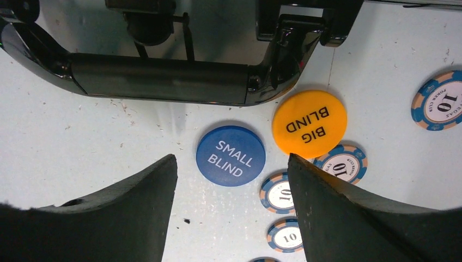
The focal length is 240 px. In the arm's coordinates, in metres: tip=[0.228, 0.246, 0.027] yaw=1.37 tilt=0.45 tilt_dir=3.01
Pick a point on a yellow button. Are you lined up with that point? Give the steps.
Yellow button: pixel (310, 117)
Spot straight below the gripper: (232, 148)
Gap right in the picture ≈ 0.050 m
Gap up in the picture ≈ 0.024 m
Picture right, in the arm's axes = (cos(yaw), sin(yaw)) = (cos(1.37), sin(1.37)) = (0.199, 0.980)
Picture up, in the arm's axes = (-sin(yaw), cos(yaw)) = (-0.980, 0.199)
Move = gap right × picture right + gap up × picture up = 0.050 × (0.199, 0.980) + 0.024 × (-0.980, 0.199) = (-0.014, 0.054) m
Target = tip + move = (0.228, 0.246) + (-0.014, 0.054) = (0.214, 0.300) m
Length of the move = √((-0.014)² + 0.054²) = 0.056 m
Lined up (within 0.02 m)? 0.056 ≥ 0.02, so no
